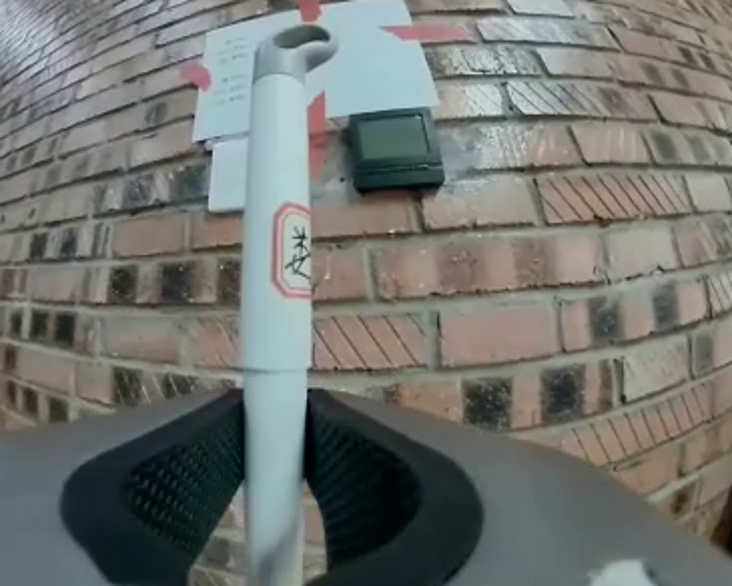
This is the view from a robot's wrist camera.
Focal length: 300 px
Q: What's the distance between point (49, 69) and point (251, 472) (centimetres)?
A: 86.3
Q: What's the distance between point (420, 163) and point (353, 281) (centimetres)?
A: 13.0
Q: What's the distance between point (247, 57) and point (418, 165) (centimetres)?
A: 27.5
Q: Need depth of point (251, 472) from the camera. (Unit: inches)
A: 4.0
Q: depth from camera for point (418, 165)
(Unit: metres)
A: 0.283
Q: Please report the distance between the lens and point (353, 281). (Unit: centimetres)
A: 28.5
